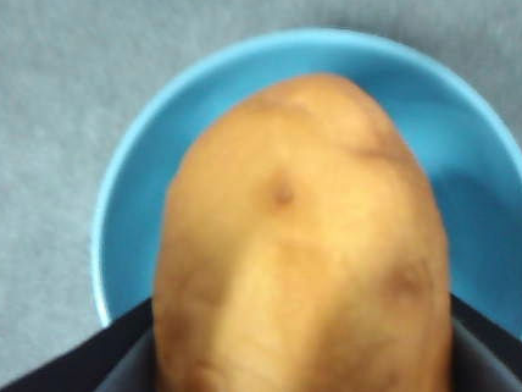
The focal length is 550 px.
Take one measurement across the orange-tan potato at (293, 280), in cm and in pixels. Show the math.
Physical size ≈ 5.3 cm
Edge pixels: (155, 280), (449, 280)
Apparent size = 449 − 155 = 294 px
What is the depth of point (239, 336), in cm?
8.2
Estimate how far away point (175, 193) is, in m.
0.102
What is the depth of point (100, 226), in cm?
15.0
